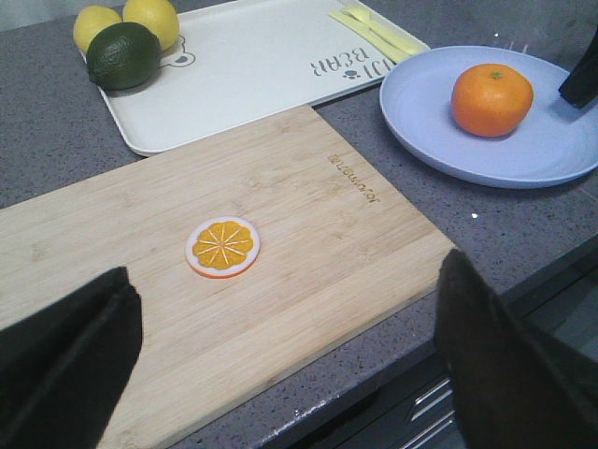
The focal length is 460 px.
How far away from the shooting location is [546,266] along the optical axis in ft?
1.175

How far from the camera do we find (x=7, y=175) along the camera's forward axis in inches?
16.92

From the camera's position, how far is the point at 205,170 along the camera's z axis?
1.366 feet

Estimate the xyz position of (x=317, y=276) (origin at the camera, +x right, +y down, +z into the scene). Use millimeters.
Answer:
(13, 54, 340)

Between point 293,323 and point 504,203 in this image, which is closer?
point 293,323

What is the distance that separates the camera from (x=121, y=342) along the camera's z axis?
9.2 centimetres

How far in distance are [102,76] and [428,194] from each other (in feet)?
1.169

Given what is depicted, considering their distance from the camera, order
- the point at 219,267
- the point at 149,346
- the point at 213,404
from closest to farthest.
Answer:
the point at 213,404 → the point at 149,346 → the point at 219,267

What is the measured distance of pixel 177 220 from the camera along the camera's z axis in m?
0.375

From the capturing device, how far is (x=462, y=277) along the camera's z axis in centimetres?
9.7

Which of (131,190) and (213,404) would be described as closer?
(213,404)

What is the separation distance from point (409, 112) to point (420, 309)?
8.97 inches

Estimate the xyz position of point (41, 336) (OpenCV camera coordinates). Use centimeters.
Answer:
(-4.0, 2.0, 7.1)

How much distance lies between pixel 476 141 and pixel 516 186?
7.9 cm

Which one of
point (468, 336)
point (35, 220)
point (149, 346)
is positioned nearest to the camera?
point (468, 336)

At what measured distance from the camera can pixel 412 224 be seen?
0.372 metres

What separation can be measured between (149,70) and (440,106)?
0.321 meters

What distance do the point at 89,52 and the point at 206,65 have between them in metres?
0.130

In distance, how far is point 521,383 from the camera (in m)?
0.075

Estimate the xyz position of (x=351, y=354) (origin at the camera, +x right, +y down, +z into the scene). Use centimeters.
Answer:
(3.5, 10.1, 31.0)

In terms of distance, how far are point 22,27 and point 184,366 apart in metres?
0.569

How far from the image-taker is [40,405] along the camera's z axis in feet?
0.223

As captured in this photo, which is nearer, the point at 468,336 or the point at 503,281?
the point at 468,336
